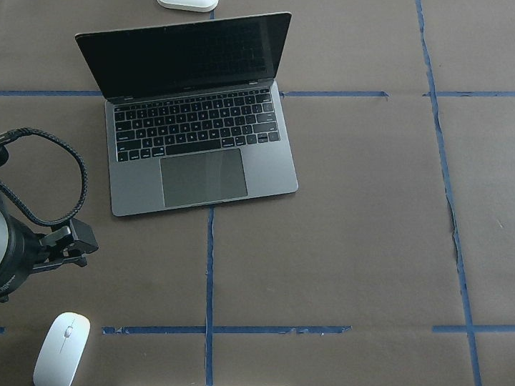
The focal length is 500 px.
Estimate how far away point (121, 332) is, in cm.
75.6
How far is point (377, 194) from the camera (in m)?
0.832
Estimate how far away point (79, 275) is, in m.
0.788
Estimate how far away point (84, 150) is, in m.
0.855
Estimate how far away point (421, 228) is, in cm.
81.8
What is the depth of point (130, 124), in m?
0.863
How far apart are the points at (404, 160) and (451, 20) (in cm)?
31.2
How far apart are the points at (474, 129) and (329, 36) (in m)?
0.305
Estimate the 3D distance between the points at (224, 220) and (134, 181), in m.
0.163
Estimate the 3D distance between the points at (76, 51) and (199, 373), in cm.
59.4
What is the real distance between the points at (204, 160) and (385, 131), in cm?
32.1
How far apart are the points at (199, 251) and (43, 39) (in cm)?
49.4
